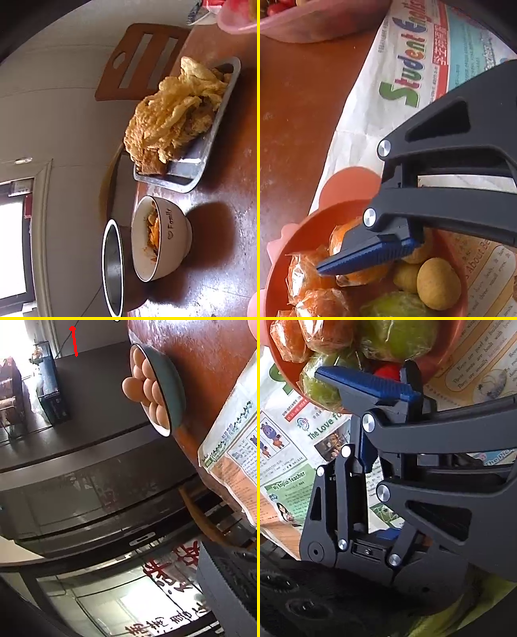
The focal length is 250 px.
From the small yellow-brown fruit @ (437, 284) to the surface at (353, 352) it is 6.8 cm.
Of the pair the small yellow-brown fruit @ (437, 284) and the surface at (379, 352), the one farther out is the surface at (379, 352).
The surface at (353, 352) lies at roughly 14.5 cm from the camera.
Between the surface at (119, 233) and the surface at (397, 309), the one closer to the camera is the surface at (397, 309).
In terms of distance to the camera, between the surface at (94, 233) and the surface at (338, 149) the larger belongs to the surface at (94, 233).
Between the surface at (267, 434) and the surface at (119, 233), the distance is 36.1 cm.
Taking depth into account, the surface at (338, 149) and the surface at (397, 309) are 13.0 cm apart.
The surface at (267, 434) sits 26.8 cm from the camera.
